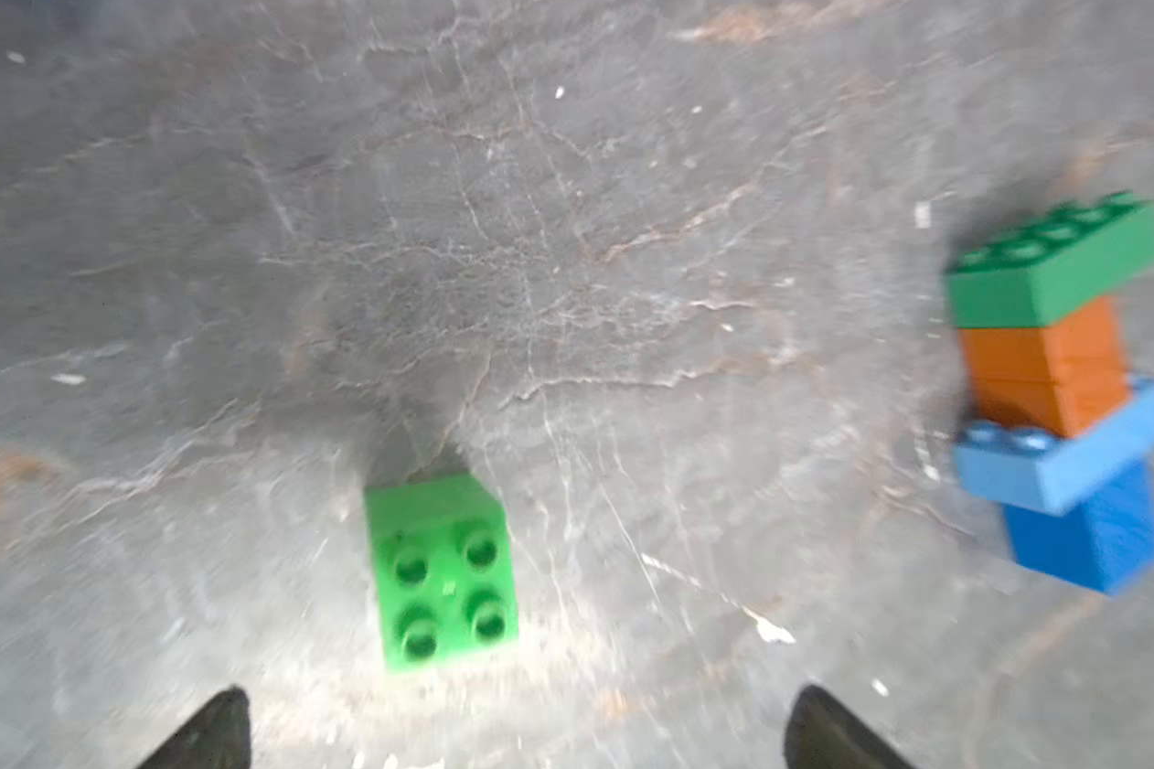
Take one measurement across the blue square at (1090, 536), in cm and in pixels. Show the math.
Physical span ≈ 3.3 cm
Opposite edges: (1079, 502), (1109, 593)
Apparent span = √((1109 - 1079)² + (593 - 502)²) = 96 px
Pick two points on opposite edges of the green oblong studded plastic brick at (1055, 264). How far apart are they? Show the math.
Physical span ≈ 3.3 cm
Opposite edges: (1033, 221), (1078, 307)
Apparent span = √((1078 - 1033)² + (307 - 221)²) = 97 px
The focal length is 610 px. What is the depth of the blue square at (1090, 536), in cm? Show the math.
Distance = focal length · physical span / apparent span = 610 · 3.3 / 96 = 21.0 cm
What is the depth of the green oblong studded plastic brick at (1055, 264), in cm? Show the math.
Distance = focal length · physical span / apparent span = 610 · 3.3 / 97 = 20.8 cm
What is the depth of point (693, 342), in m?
0.201
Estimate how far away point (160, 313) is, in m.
0.157
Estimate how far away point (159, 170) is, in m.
0.155
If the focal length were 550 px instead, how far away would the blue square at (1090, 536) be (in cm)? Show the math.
Distance = focal length · physical span / apparent span = 550 · 3.3 / 96 = 18.9 cm
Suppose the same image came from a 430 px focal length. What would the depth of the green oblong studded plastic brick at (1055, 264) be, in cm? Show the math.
Distance = focal length · physical span / apparent span = 430 · 3.3 / 97 = 14.6 cm
